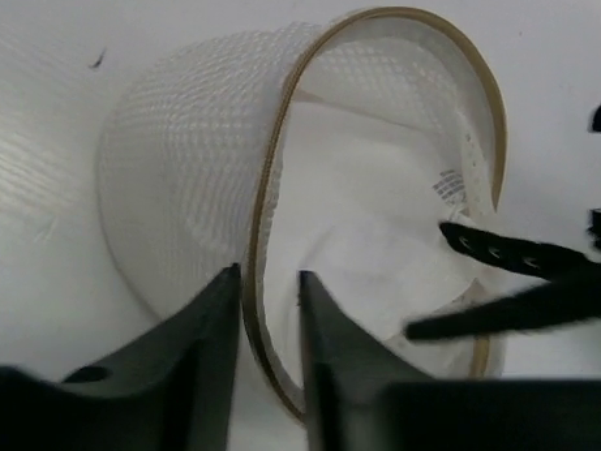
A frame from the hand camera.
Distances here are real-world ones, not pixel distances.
Straight-line distance, point 65,180 to point 544,84: 16 inches.
From where the picture was taken, point 82,288 is about 10 inches away.
Relative to the camera, point 24,240 sits at a depth of 9 inches.
Between point 65,180 and point 544,84, the one lying at greater depth is point 544,84.
In camera coordinates, point 16,205 has a depth of 9 inches.
From the look of it, point 188,12 is 11 inches from the camera.
The estimated depth of point 374,364 from the camera is 3 inches.
The distance of point 374,364 from point 16,205 is about 8 inches.
